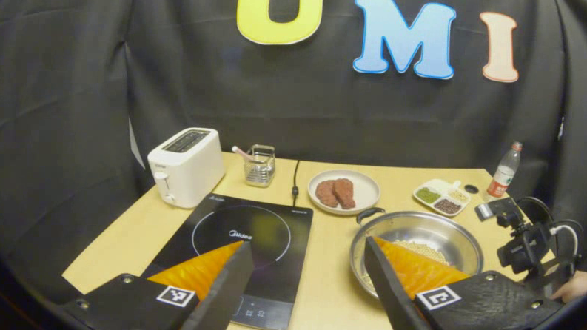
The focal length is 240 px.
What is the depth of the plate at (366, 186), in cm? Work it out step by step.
Actual size ~ 21.6 cm
Edges: (309, 192), (380, 192)
Size in the image = 380 - 309 = 71 px
Distance = focal length * actual size / size in the image = 240 * 21.6 / 71 = 73.0 cm
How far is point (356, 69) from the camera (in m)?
0.773
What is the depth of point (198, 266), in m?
0.101
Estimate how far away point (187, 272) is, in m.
0.093
